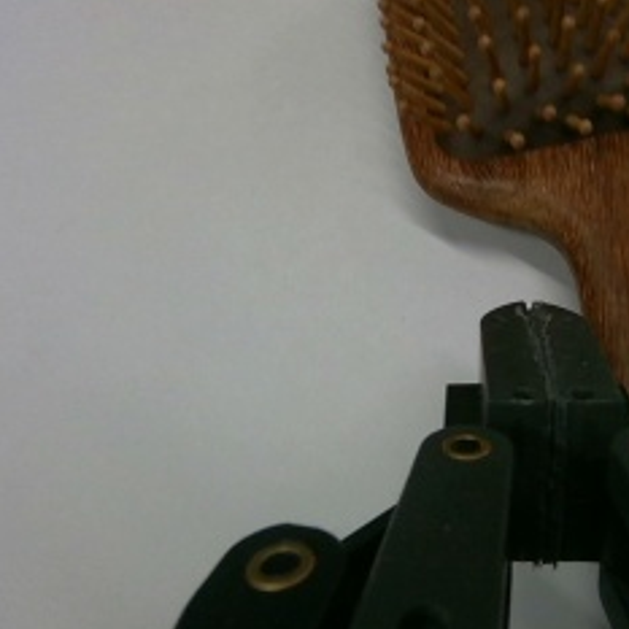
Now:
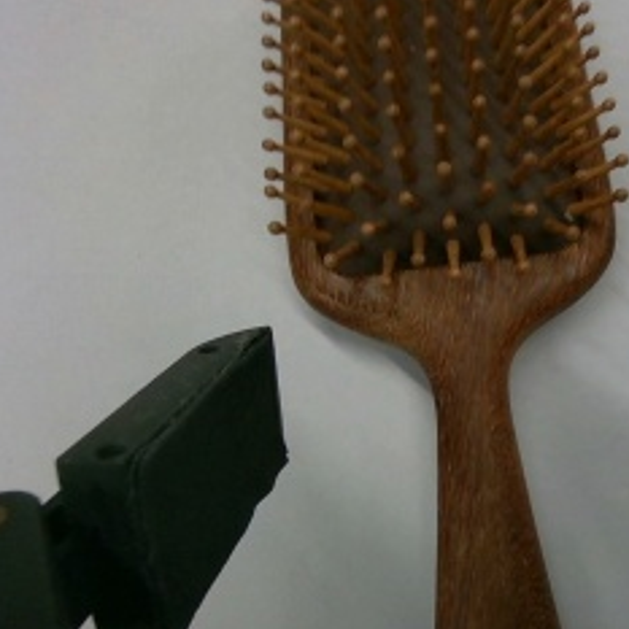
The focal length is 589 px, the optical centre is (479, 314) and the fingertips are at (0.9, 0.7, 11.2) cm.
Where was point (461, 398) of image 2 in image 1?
[601, 253]
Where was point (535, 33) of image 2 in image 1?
out of view
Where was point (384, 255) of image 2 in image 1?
[505, 138]
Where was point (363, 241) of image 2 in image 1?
[482, 124]
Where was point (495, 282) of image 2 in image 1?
[617, 151]
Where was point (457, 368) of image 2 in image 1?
[592, 228]
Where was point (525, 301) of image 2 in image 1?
out of view
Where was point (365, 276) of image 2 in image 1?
[487, 159]
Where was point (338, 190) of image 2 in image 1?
[451, 87]
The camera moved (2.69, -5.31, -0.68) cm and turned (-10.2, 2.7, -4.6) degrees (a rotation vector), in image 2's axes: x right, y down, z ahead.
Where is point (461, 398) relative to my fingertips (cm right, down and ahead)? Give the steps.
In image 1: (601, 253)
Lens distortion: small
Without the rotation = (601, 253) rotated by (10.2, -2.7, 4.6) degrees = (585, 154)
Disparity in y = 154 - 398 = -244 px
Pixels from centre = 154 - 314 = -160 px
Depth = (focal length × move down - pixels from centre × move ahead) / disparity = (589 × (-5.31) - (-160) × (-0.68)) / (-244) = (-3127.59 - 108.8) / (-244) = -3236.39 / (-244) = 13.3 cm
Right of the camera = (x - centre x) × depth / focal length = (461 - 479) × 13.3 / 589 = -0.4 cm
Down from the camera = (y - centre y) × depth / focal length = (398 - 314) × 13.3 / 589 = 1.9 cm
From the fingertips = (right, down, depth) - fingertips = (-0.4, 1.9, 13.3) - (0.9, 0.7, 11.2) = (-1.3, 1.2, 2.1) cm
Between the fingers? no
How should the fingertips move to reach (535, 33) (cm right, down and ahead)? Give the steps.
In image 1: out of view, so can't triangulate
Depth by eye ≈ 15.1 cm
Right of the camera = (x - centre x) × depth / focal length = (535 - 479) × 15.1 / 589 = 1.4 cm
Down from the camera = (y - centre y) × depth / focal length = (33 - 314) × 15.1 / 589 = -7.2 cm
From the fingertips = (right, down, depth) - fingertips = (1.4, -7.2, 15.1) - (0.9, 0.7, 11.2) = (0.5, -7.9, 3.9) cm
Between the fingers? no
